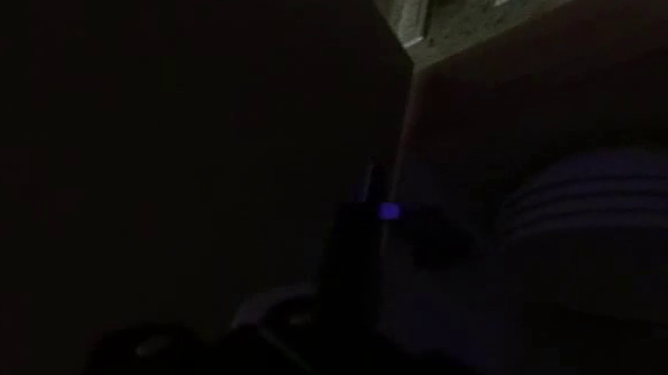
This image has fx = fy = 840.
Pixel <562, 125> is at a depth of 543 mm.
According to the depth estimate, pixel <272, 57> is 488 mm from the camera.
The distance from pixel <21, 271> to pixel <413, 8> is 1043 mm.
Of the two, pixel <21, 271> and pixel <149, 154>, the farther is pixel <149, 154>.
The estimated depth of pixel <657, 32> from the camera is 447 mm.
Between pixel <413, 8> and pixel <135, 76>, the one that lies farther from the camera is pixel <413, 8>.
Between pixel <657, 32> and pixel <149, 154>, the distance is 278 mm.
